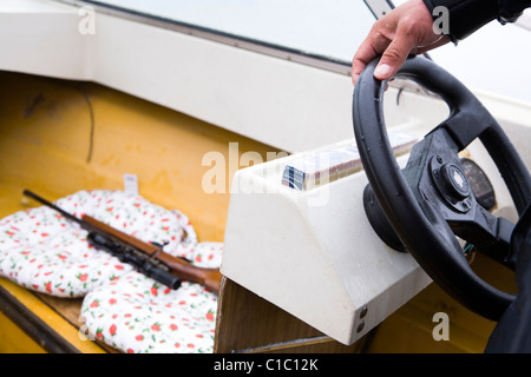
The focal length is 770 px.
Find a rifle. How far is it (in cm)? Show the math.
Location: (139, 253)
Opposite edges: (24, 192), (217, 289)
Size in the image = sqrt((217 - 24)^2 + (289 - 192)^2) = 216 px
Real size ≈ 65.1 cm
Distance = focal length * real size / size in the image = 770 * 65.1 / 216 = 232.1 cm
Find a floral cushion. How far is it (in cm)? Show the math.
Location: (155, 311)
Opposite edges: (83, 328), (216, 298)
Size in the image = sqrt((216 - 83)^2 + (328 - 298)^2) = 136 px
Real size ≈ 36.9 cm
Distance = focal length * real size / size in the image = 770 * 36.9 / 136 = 208.9 cm
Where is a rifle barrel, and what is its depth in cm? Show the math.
Location: (53, 206)
Opposite edges: (24, 190), (85, 225)
Size in the image = sqrt((85 - 24)^2 + (225 - 190)^2) = 70 px
Real size ≈ 24.7 cm
Distance = focal length * real size / size in the image = 770 * 24.7 / 70 = 271.7 cm
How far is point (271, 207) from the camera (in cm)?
148.2
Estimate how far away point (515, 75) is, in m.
2.04
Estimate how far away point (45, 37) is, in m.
2.76
